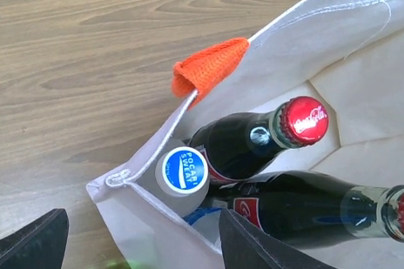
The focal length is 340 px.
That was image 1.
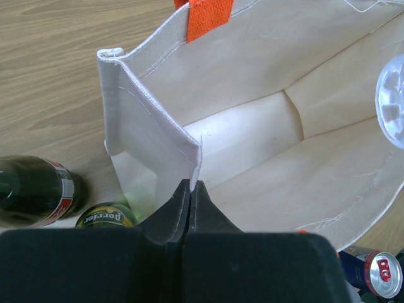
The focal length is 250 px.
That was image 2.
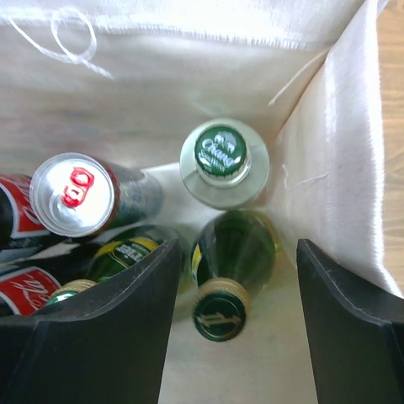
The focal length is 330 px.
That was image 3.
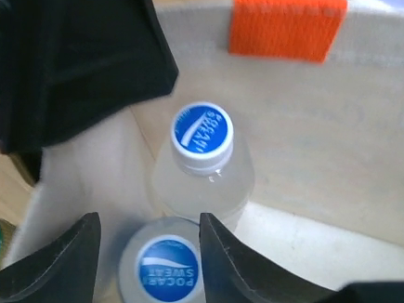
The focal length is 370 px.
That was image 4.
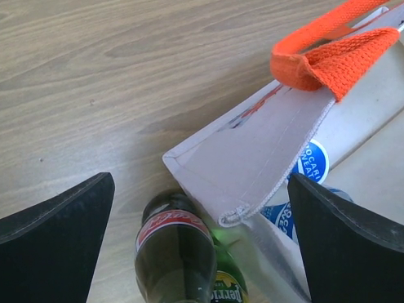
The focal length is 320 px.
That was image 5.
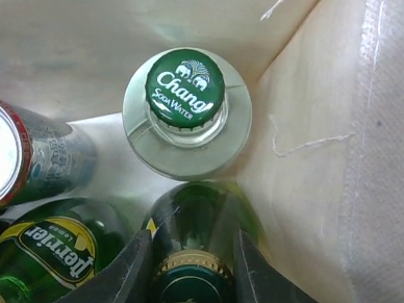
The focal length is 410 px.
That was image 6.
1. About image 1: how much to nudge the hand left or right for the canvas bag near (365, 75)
The off-center distance of the canvas bag near (365, 75) from the gripper centerline is 23 centimeters right.
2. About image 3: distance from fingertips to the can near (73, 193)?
Distance from the fingertips to the can near (73, 193): 12 centimeters.
